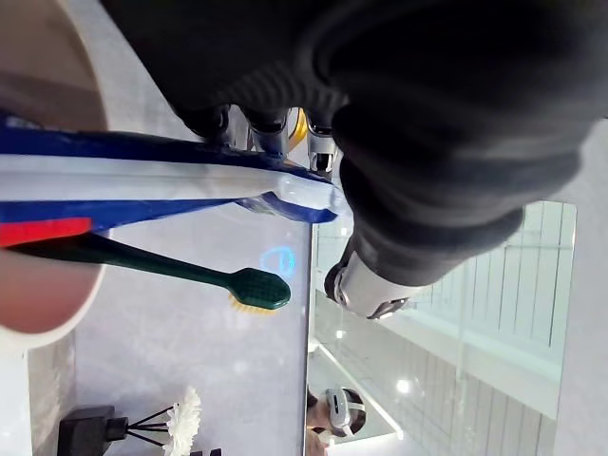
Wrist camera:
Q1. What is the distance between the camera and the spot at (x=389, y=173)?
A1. 6.1 centimetres

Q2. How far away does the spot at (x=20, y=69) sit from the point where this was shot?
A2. 9.1 centimetres

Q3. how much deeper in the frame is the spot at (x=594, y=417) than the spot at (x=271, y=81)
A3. 61.3 centimetres

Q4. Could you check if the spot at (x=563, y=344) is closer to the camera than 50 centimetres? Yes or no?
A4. no

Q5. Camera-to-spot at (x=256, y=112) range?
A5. 9.3 centimetres

